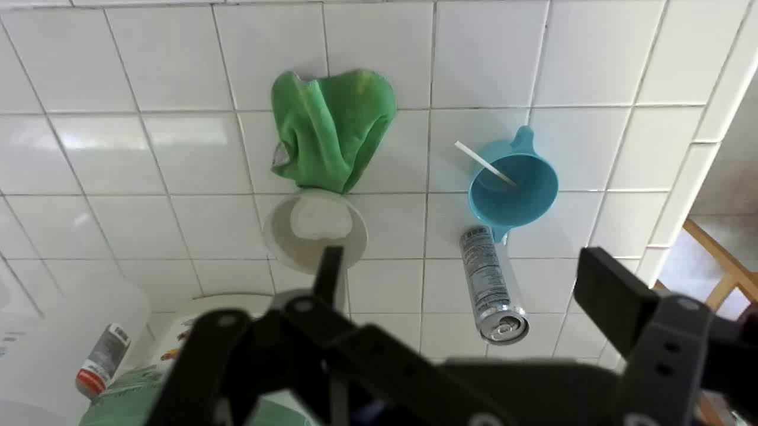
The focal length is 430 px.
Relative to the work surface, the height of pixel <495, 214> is 0.06 m.
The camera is 0.48 m above the work surface.
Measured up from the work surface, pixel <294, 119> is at 0.02 m.
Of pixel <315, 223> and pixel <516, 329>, pixel <315, 223> is lower.
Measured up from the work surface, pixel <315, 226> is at 0.02 m.
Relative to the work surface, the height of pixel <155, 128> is 0.00 m.
